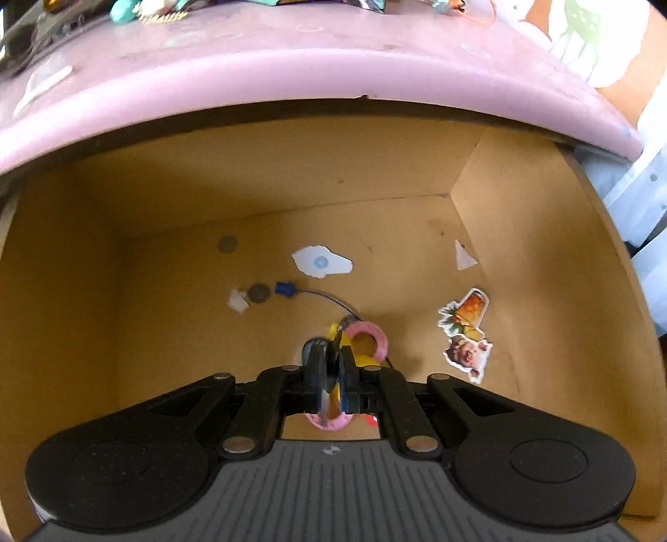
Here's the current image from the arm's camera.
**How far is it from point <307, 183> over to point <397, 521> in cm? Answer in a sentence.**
My estimate is 25.0cm.

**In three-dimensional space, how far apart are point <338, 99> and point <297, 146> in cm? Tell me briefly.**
Roughly 13.5cm in a straight line.

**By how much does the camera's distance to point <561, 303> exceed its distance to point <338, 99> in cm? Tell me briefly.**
9.0cm farther.

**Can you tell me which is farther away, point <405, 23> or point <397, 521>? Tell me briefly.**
Probably point <405, 23>.

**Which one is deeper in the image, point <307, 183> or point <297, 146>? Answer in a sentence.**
That would be point <307, 183>.

